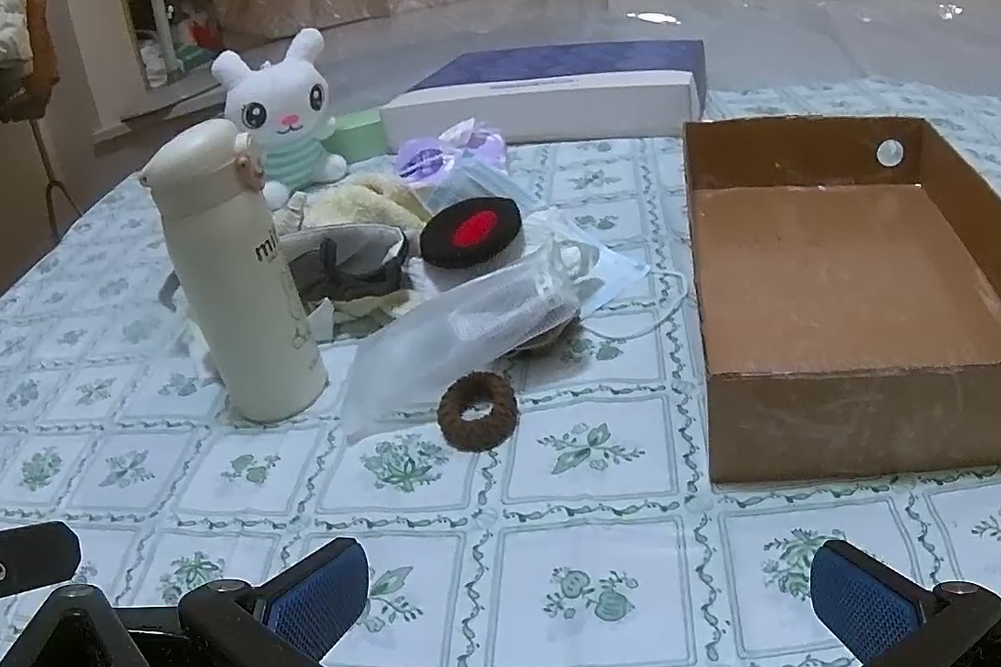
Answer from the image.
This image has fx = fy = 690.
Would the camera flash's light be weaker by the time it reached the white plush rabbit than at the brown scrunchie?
Yes
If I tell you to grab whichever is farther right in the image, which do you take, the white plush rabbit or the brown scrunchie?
The brown scrunchie
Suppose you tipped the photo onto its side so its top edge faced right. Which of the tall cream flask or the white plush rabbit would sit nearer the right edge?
The white plush rabbit
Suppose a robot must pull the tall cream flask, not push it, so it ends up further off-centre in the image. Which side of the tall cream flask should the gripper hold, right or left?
Left
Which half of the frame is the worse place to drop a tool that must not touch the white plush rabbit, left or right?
Left
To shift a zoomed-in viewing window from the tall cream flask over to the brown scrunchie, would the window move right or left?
Right
